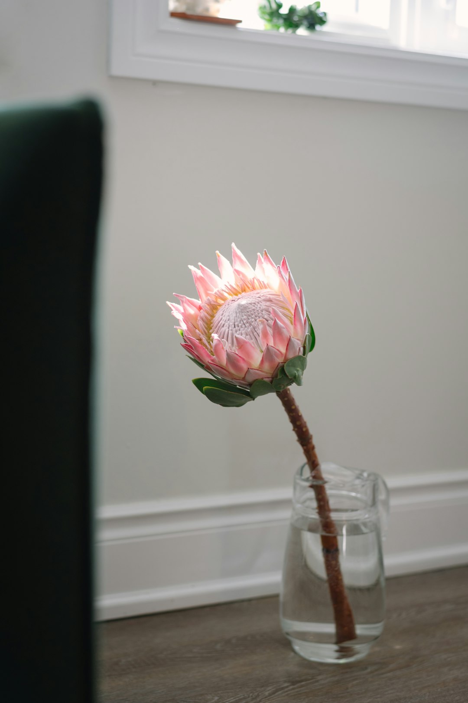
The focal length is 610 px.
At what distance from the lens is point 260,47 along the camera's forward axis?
1.06 m

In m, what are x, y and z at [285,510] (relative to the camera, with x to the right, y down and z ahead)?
(0.10, 0.31, 1.18)

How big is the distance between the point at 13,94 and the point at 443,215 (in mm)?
844

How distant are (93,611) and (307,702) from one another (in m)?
0.72

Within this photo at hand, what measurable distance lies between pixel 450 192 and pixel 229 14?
56 cm

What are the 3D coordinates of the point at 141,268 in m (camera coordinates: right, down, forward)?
(-0.16, -0.14, 1.06)

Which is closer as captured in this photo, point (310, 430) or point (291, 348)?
point (291, 348)

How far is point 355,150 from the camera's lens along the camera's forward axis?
1.17 metres

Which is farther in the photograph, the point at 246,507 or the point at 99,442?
the point at 246,507

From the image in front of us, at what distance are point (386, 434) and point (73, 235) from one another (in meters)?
1.09

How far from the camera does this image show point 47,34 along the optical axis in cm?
96

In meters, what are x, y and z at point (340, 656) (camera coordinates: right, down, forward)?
(0.16, 0.46, 0.92)

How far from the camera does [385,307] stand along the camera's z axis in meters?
1.22

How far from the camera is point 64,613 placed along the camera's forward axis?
9.7 inches

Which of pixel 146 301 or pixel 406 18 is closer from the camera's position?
pixel 146 301

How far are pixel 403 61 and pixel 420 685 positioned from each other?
1.08 meters

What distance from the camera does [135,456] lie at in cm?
108

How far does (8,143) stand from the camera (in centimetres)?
24

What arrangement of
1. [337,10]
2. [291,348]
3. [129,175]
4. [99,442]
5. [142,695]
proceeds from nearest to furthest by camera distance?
[99,442] < [291,348] < [142,695] < [129,175] < [337,10]

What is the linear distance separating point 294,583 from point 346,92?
864 millimetres

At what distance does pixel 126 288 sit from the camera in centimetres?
105

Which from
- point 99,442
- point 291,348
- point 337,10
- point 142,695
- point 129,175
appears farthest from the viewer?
point 337,10

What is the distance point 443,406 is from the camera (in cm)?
128
